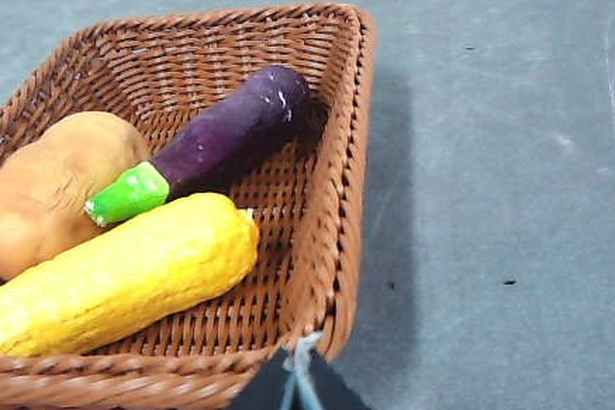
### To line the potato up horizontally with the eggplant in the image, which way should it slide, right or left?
Right.

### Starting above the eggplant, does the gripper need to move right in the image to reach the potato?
No.

